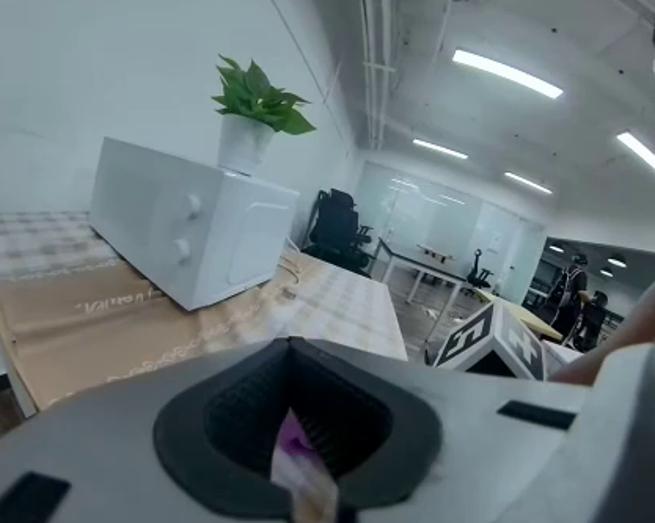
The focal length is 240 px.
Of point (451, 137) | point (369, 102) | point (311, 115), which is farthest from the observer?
point (451, 137)

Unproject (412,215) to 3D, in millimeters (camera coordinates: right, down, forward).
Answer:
(1965, -1006, 5365)

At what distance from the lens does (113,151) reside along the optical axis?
1.222 ft

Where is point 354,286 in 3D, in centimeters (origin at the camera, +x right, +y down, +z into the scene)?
(9.8, 9.3, 88.6)

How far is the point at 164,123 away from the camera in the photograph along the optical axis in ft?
2.494

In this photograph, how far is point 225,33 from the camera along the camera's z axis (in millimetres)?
786

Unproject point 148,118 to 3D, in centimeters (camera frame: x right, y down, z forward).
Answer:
(-71.3, -57.0, 67.7)

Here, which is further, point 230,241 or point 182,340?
point 230,241

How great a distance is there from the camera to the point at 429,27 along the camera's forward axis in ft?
7.402

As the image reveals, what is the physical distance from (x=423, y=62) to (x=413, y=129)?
199.9cm

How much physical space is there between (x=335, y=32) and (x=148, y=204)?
2.872m

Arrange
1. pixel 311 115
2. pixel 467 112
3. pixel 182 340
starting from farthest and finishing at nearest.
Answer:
pixel 467 112 > pixel 311 115 > pixel 182 340

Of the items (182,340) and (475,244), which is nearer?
(182,340)

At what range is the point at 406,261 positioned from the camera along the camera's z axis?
7.423 feet

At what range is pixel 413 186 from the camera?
525.7cm

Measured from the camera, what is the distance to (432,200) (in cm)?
523.9

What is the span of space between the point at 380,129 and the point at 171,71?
14.388ft

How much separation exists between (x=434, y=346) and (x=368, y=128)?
16.677 ft

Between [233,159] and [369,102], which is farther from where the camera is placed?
[369,102]

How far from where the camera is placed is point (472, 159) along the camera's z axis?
4910mm

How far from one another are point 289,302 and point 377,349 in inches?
9.01

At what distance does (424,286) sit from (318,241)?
3026 mm

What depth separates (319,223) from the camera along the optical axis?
236.6 cm
